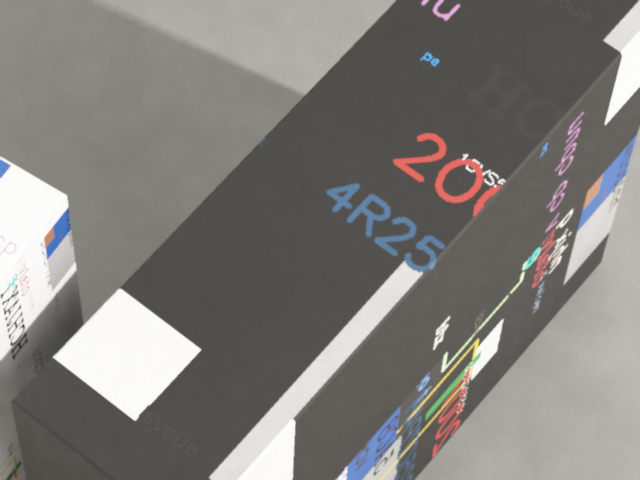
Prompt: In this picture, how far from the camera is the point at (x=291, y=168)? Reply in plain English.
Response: The depth is 25.9in.

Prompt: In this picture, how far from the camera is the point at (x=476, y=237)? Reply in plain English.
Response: The depth is 26.2in.

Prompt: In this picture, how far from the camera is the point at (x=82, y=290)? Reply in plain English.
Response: The depth is 32.5in.

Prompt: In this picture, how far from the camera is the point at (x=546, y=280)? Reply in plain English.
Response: The depth is 30.6in.

